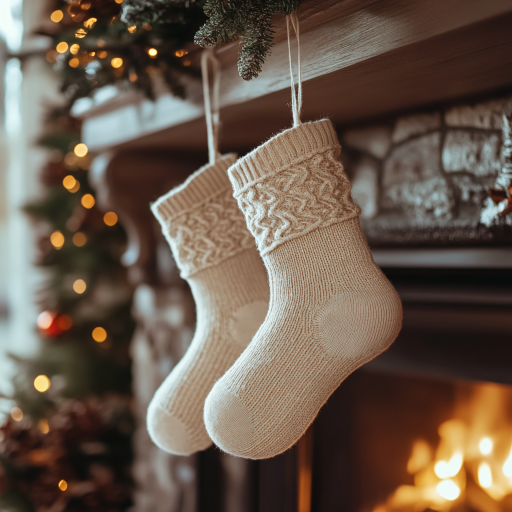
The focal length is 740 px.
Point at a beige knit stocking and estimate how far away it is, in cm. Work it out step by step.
Position in the image: (301, 293)
Endpoints: (281, 452), (324, 119)
Apparent size = √((324 - 281)² + (452 - 119)²) = 336 px
True size ≈ 37.0 cm
Distance from the camera = focal length × true size / apparent size = 740 × 37.0 / 336 = 81.5 cm
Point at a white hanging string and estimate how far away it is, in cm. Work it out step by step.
Position in the image: (212, 103)
Endpoints: (209, 46), (214, 162)
Apparent size = √((214 - 209)² + (162 - 46)²) = 116 px
True size ≈ 15.0 cm
Distance from the camera = focal length × true size / apparent size = 740 × 15.0 / 116 = 95.7 cm
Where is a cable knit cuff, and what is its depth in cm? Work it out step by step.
Position in the image: (292, 185)
Endpoints: (249, 230), (337, 140)
Apparent size = √((337 - 249)² + (230 - 140)²) = 126 px
True size ≈ 13.8 cm
Distance from the camera = focal length × true size / apparent size = 740 × 13.8 / 126 = 81.0 cm
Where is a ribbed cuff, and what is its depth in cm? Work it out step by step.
Position in the image: (283, 152)
Endpoints: (229, 178), (334, 127)
Apparent size = √((334 - 229)² + (178 - 127)²) = 117 px
True size ≈ 12.7 cm
Distance from the camera = focal length × true size / apparent size = 740 × 12.7 / 117 = 80.3 cm
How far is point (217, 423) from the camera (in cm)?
79.9
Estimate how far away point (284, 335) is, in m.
0.82
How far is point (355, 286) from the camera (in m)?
0.83
